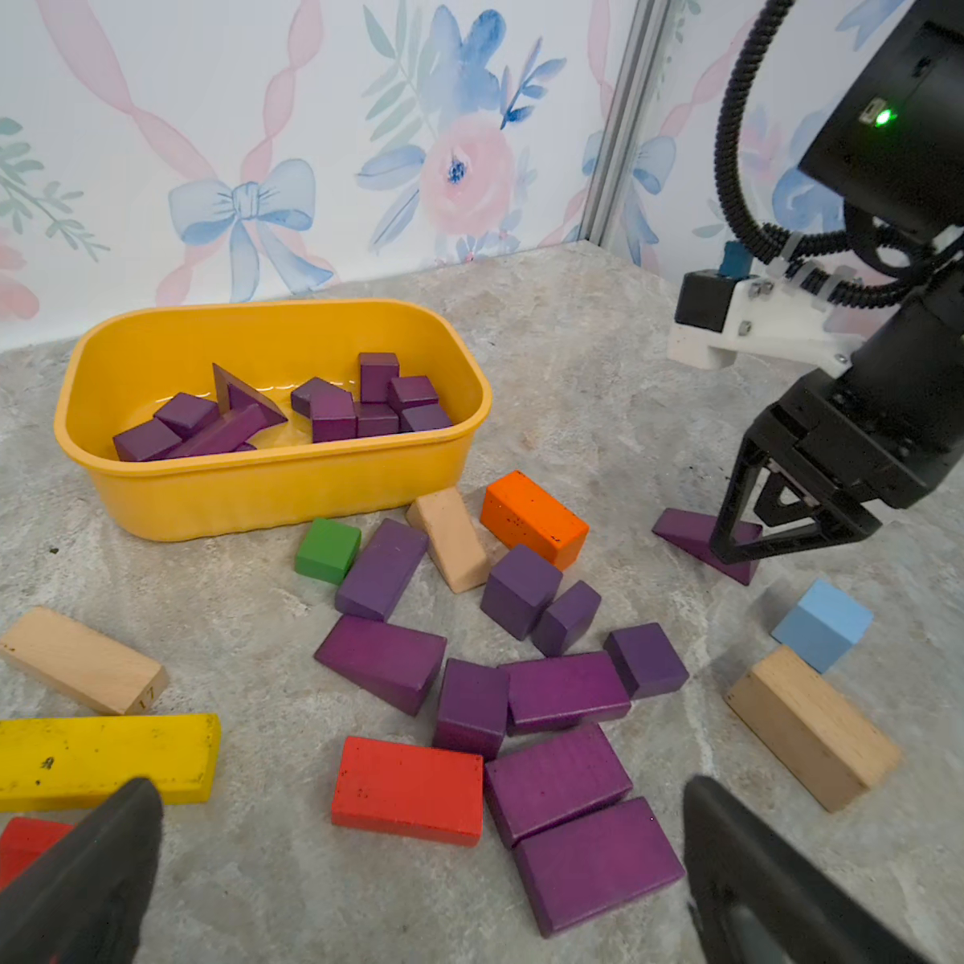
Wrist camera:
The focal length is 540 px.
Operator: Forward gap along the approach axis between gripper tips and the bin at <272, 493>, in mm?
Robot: Roughly 203 millimeters
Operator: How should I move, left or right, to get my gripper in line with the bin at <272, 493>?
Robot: Left
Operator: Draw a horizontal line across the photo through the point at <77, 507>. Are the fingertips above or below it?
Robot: Below
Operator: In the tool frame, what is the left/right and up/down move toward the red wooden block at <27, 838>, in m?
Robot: Left 0.135 meters / down 0.094 meters
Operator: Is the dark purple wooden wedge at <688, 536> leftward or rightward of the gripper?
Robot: Right
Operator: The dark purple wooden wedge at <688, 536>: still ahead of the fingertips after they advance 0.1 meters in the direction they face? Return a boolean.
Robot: True
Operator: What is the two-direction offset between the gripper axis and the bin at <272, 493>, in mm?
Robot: Left 84 millimeters / down 49 millimeters
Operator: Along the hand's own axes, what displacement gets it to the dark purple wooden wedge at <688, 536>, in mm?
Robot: Right 169 millimeters / down 93 millimeters / forward 233 millimeters
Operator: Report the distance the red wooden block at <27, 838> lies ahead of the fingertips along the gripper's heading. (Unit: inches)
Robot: Roughly 2.0 inches
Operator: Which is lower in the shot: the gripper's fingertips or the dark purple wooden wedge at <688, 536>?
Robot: The gripper's fingertips
